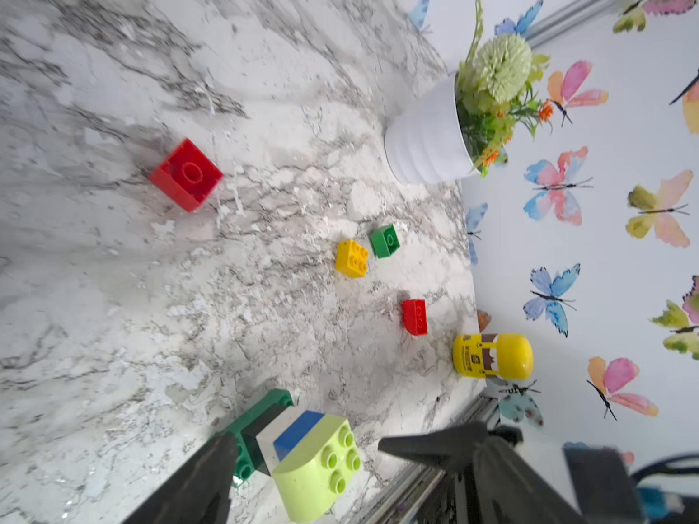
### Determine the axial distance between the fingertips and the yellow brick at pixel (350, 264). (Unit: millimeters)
roughly 240 millimeters

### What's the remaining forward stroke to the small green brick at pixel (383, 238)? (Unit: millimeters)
roughly 299 millimeters

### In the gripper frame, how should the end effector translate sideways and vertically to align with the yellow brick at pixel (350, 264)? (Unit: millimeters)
left by 2 millimeters / down by 52 millimeters

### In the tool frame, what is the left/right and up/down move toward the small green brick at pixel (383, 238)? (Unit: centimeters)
right by 3.9 centimeters / down by 4.5 centimeters

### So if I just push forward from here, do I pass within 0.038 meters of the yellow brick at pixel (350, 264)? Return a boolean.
false

